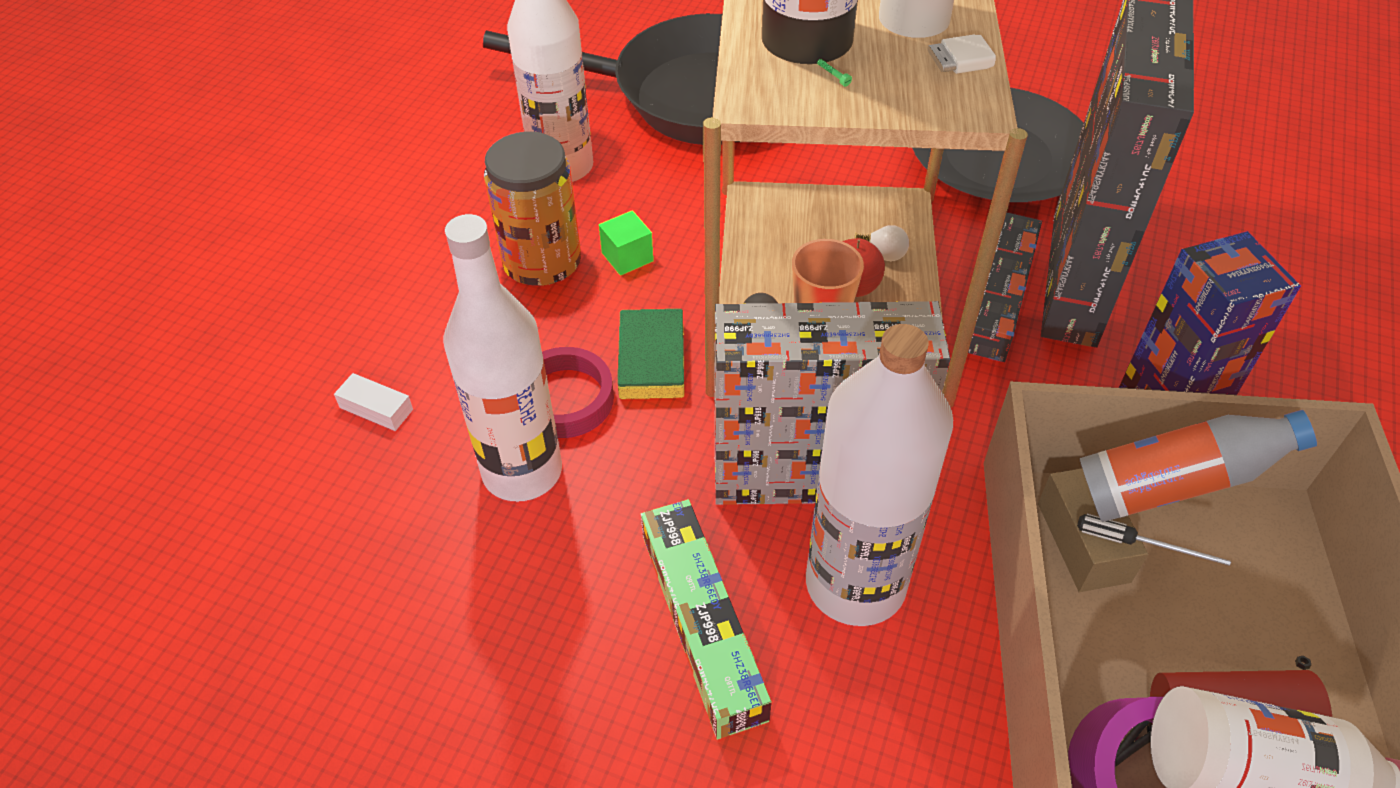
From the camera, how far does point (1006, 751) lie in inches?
33.70

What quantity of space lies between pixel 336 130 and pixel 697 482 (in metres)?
0.694

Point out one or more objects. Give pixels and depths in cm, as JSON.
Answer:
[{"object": "bottle", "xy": [499, 372], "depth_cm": 86.8}]

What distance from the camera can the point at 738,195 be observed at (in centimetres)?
124.9

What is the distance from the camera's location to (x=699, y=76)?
141.4 centimetres

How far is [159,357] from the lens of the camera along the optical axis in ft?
3.683

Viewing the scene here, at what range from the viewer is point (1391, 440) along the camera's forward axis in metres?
1.043

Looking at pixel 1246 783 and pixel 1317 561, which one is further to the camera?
pixel 1317 561

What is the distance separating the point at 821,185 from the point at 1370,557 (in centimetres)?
66.2

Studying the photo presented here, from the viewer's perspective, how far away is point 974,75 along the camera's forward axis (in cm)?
87.1

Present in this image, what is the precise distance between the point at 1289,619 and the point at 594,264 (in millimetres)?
751

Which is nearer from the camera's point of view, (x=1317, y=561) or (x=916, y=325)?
(x=916, y=325)

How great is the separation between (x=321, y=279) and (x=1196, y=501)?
91.3 cm

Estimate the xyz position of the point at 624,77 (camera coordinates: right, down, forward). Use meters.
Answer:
(-0.094, -0.395, 1.366)

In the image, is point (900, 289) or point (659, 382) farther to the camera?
point (900, 289)

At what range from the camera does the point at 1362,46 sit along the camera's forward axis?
1450 mm

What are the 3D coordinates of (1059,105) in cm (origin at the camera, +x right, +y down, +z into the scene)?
(43.9, -35.2, 133.7)

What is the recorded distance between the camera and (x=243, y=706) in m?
0.885
